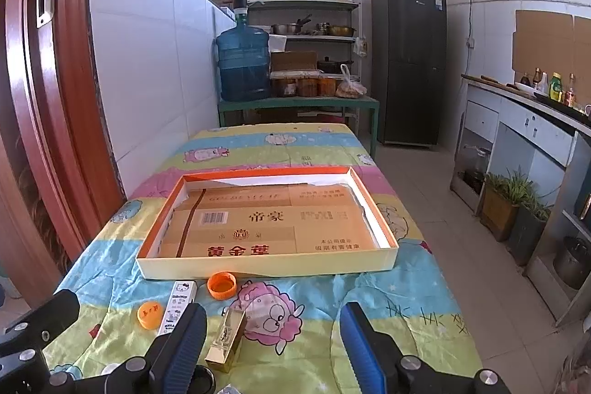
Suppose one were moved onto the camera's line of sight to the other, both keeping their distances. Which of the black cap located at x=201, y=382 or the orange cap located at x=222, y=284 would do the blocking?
The black cap
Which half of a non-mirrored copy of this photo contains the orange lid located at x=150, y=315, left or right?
Left
